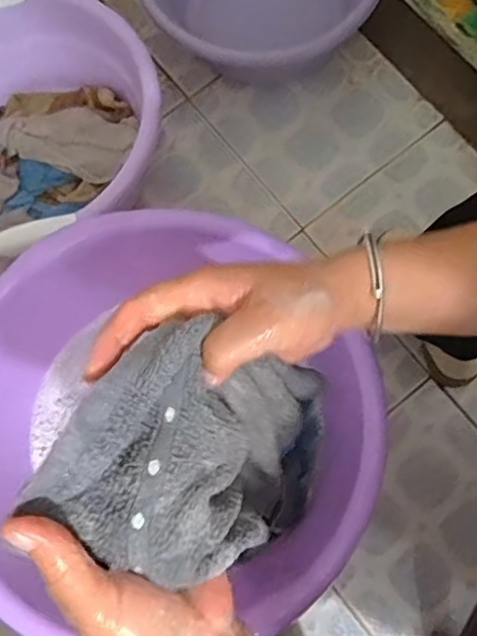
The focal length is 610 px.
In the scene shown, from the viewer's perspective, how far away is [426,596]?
78.5 centimetres

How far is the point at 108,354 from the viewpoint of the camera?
304 millimetres

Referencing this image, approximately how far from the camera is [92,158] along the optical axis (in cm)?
93.8

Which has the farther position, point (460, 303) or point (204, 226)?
point (204, 226)

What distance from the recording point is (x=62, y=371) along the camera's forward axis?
0.624 meters

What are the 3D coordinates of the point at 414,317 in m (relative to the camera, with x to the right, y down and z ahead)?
(0.106, 0.000, 0.356)

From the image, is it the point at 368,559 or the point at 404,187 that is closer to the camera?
the point at 368,559

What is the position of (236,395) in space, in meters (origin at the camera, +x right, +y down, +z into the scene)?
(0.000, 0.044, 0.336)

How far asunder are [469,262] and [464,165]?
66.2 centimetres

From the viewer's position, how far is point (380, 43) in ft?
3.223

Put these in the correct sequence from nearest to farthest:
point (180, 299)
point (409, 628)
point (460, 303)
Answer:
point (180, 299)
point (460, 303)
point (409, 628)

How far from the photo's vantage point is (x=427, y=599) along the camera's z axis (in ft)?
2.570

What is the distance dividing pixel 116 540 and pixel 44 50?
2.875ft

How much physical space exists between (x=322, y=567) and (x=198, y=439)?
0.747ft

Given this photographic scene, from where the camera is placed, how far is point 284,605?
44.9cm

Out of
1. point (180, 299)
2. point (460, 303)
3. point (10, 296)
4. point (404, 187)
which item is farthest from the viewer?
point (404, 187)

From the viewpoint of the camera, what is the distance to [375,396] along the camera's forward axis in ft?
1.642

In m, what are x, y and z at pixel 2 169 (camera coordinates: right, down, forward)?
(-0.354, -0.222, 0.950)

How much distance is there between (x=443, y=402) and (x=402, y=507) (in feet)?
0.525

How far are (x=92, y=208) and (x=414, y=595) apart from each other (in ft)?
2.198

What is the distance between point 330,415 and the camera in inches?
23.08

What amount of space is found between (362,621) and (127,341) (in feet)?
2.173
